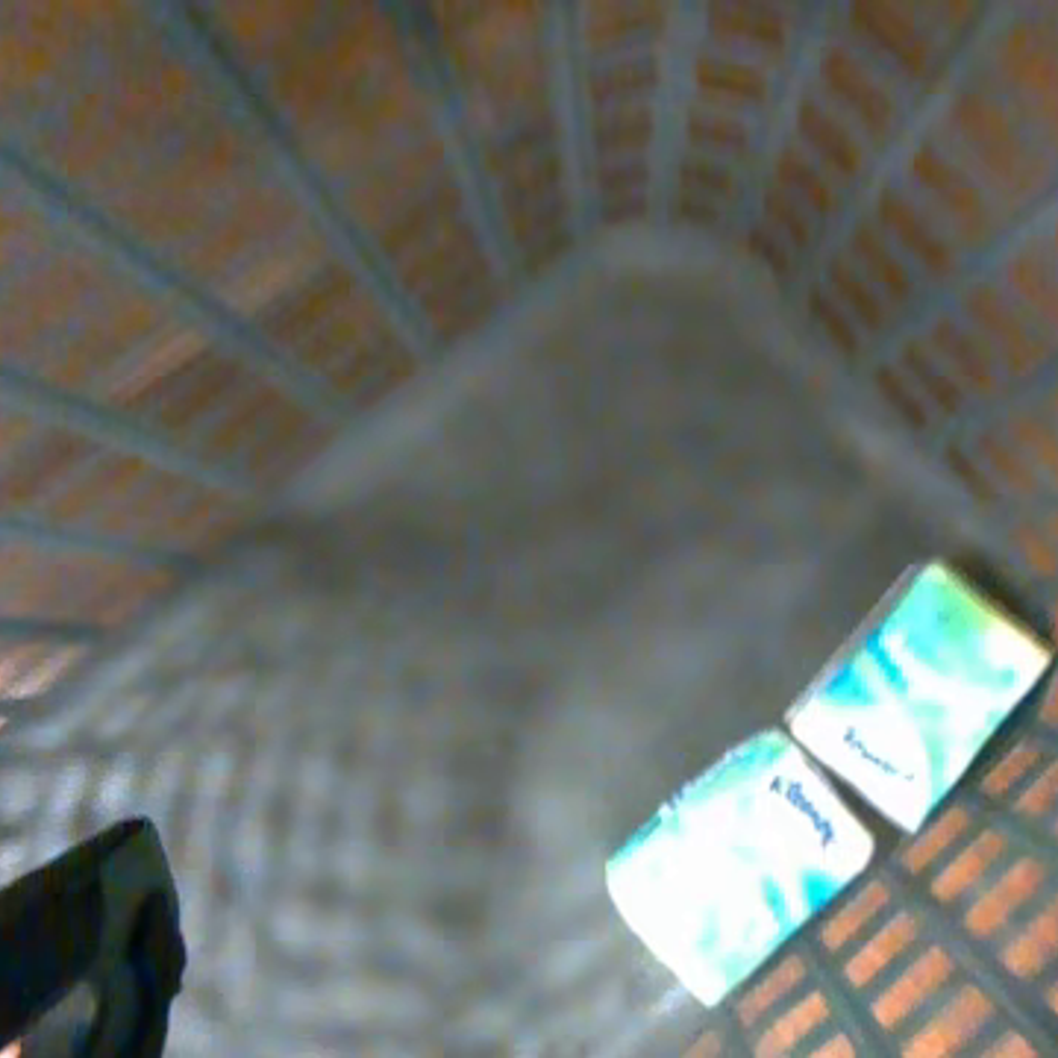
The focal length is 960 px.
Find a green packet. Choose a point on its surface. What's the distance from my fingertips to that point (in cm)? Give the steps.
Where the fingertips would meet: at (626, 869), depth ≈ 9.5 cm
Green packet: at (753, 847), depth ≈ 31.6 cm
Forward = object depth − fingertip depth = 31.6 − 9.5 = 22.1 cm
Right of the fingertips ≈ 4.0 cm
Down from the fingertips ≈ 7.1 cm
Total distance = √(forward² + right² + down²) = √(22.1² + 4.0² + 7.1²) = 23.6 cm
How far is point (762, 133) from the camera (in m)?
0.273
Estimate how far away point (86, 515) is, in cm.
25.3
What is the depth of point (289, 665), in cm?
33.3
